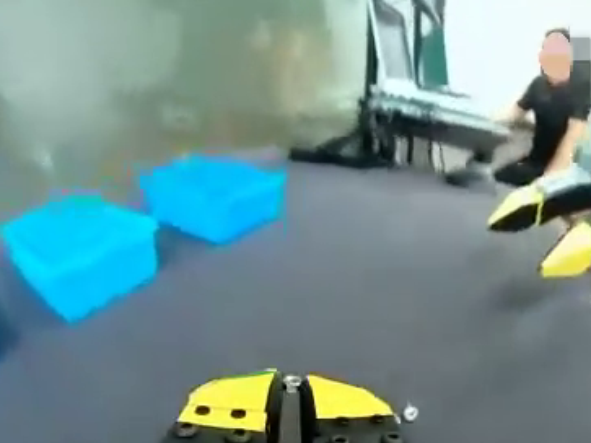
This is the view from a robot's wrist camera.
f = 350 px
1. the point at (329, 101) or the point at (246, 300) nearer to camera
The point at (246, 300).
2. Estimate the camera's range to the point at (485, 23). [cm]
Approx. 184.2 cm.
3. What is the depth value of the point at (344, 74) in cm?
Approx. 119.8 cm.
4. Quick one: the point at (54, 191) or the point at (495, 41), which is farther out from the camera?
The point at (495, 41).
